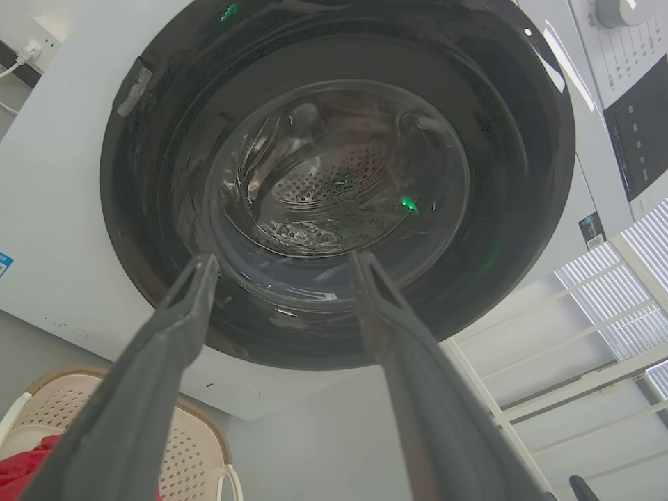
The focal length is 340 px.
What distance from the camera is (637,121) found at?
45.3cm

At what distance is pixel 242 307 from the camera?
1.513ft

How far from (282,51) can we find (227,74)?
5.1 cm

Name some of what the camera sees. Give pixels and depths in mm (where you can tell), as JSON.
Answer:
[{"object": "basket", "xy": [56, 403], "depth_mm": 404}, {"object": "white railing", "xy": [611, 362]}]

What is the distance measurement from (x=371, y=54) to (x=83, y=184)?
324 millimetres

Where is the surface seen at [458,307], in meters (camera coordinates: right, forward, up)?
(0.169, 0.496, -0.079)

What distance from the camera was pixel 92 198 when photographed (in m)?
0.35

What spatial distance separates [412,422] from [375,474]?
1179mm

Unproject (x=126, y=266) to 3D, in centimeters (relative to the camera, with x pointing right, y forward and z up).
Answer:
(-24.3, 37.6, -1.9)

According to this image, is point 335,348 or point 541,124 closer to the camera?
point 541,124

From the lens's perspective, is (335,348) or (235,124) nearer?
(235,124)

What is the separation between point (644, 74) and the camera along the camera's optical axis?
415mm

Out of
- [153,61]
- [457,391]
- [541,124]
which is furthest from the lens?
[541,124]

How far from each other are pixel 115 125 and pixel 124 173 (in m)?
0.05

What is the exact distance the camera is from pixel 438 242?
1.501 ft

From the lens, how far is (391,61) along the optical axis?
0.30 metres

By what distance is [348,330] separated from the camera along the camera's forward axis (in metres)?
0.51

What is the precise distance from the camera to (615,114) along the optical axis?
1.422 feet
